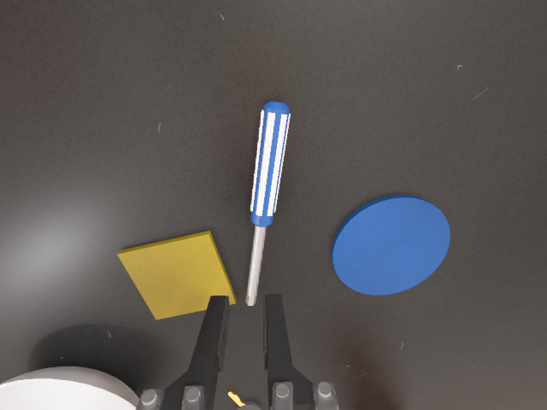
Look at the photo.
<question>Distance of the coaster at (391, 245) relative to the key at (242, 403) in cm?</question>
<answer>22.2</answer>
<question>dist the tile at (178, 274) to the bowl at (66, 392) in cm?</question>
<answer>18.1</answer>
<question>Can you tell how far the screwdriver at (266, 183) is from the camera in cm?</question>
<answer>15.5</answer>
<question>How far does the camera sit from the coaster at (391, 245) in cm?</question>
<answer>19.2</answer>
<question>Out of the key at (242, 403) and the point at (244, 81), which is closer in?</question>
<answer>point at (244, 81)</answer>
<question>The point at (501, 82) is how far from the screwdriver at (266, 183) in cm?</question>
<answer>14.5</answer>
